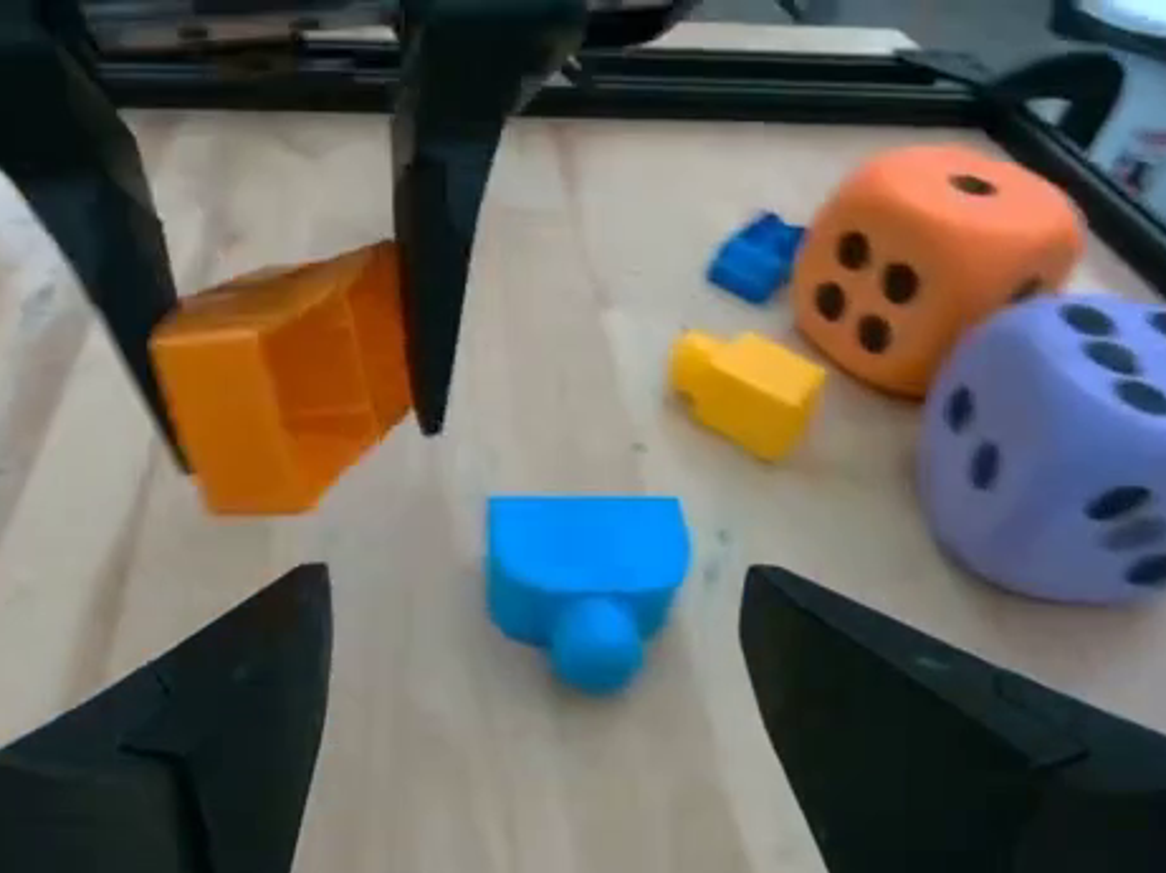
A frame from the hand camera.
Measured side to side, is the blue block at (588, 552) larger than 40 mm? Yes
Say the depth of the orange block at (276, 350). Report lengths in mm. The camera is 128 mm from the orange block at (276, 350).
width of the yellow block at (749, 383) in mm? It's about 41 mm across.
